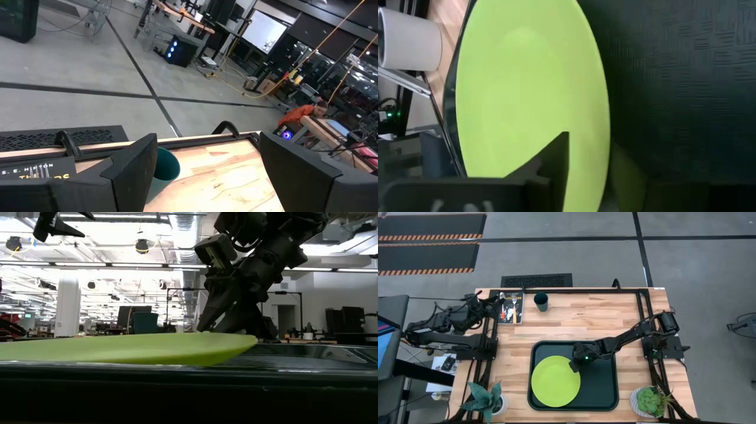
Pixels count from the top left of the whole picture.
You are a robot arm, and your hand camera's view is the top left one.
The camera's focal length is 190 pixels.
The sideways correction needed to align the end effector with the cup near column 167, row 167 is 6.2cm left.
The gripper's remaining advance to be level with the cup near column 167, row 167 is 24.0cm.
